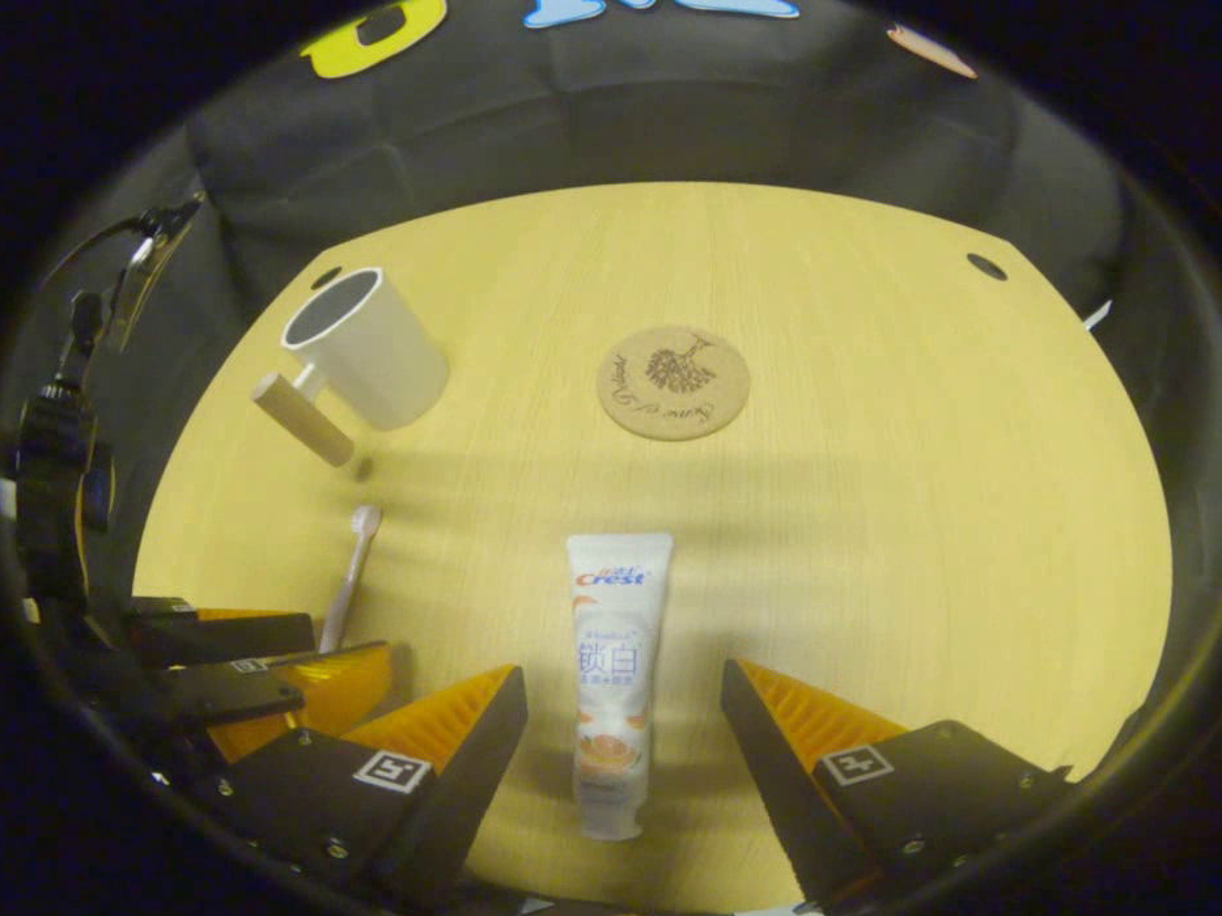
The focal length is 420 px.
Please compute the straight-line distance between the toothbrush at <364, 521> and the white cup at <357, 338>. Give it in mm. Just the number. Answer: 118
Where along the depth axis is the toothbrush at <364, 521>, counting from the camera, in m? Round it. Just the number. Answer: 0.21
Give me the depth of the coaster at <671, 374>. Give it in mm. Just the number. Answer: 239
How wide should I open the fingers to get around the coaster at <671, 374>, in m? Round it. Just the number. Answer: 0.09
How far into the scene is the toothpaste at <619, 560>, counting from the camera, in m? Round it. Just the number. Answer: 0.18
